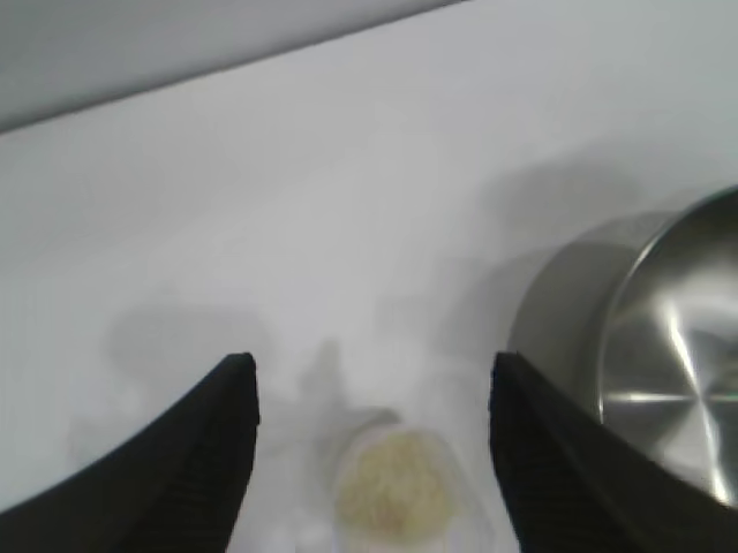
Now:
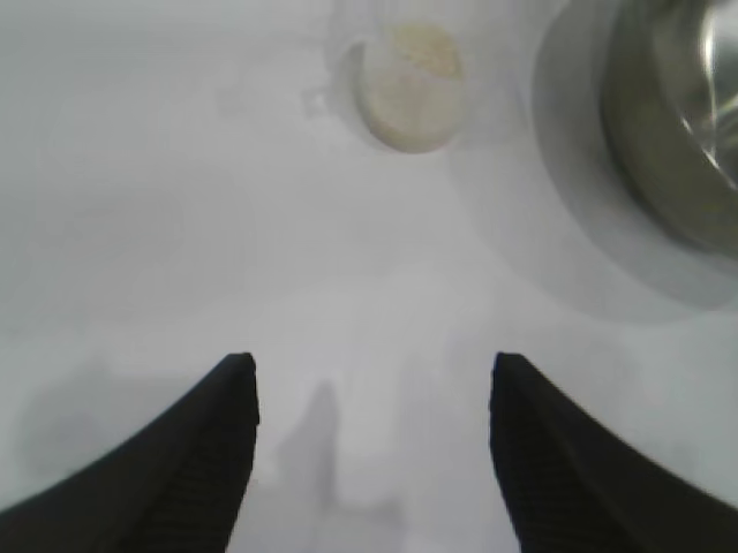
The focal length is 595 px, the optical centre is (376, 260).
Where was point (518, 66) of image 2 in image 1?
[478, 395]
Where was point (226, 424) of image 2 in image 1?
on the gripper
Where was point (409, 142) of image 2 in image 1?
[392, 532]
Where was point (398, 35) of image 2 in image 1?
[351, 413]
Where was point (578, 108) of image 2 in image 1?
hidden
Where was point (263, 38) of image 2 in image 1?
hidden
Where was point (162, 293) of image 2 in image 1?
out of view
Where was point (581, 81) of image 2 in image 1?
hidden
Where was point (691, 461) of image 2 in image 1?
out of view
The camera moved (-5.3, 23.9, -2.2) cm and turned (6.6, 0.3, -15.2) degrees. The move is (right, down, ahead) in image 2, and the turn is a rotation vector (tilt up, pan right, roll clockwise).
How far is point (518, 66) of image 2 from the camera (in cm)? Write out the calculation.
Match in image 1: (478, 395)
Lens distortion: small
Corrected for the turn = (478, 395) rotated by (-6.6, -0.3, 15.2) degrees = (429, 491)
Parallax in y = 491 - 66 = 425 px
Pixels from centre = 491 - 260 = 231 px
Depth = (focal length * move down - pixels from centre * move ahead) / parallax = (595 * 23.9 - 231 * (-2.2)) / 425 = (14220.5 - (-508.2)) / 425 = 14728.7 / 425 = 34.7 cm
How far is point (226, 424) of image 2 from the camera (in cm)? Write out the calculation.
Match in image 1: it moves with the camera, so can't triangulate
Depth ≈ 9.9 cm
